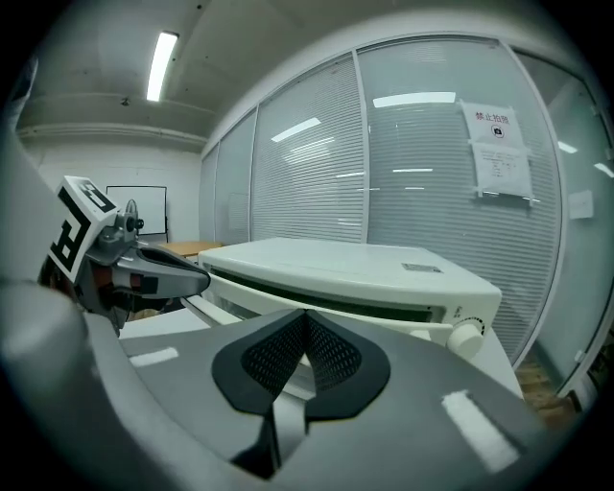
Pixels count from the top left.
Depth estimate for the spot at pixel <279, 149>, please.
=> From the lens, the spot at pixel <279, 149> is about 102.7 cm away.
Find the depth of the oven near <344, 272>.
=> The distance between the camera and the oven near <344, 272> comes out to 14.7 cm.
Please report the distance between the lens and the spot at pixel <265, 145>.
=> The distance from the camera to the spot at pixel <265, 145> is 112.9 cm.
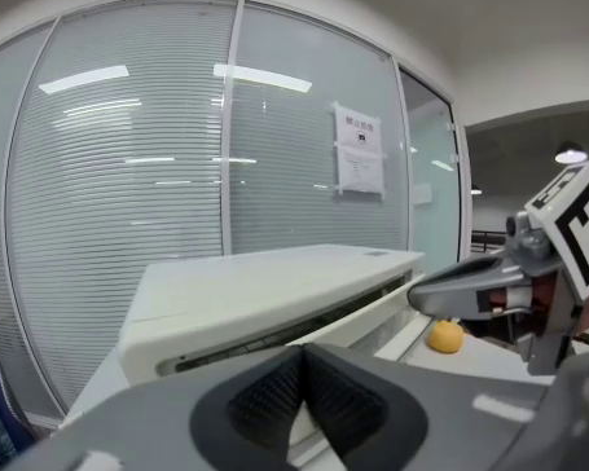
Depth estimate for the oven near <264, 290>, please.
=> From the lens, the oven near <264, 290> is about 14.8 cm away.
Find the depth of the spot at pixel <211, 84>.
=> The distance between the camera and the spot at pixel <211, 84> comes out to 68.1 cm.
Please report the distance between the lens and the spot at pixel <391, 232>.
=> The distance from the camera to the spot at pixel <391, 232> is 109.1 cm.
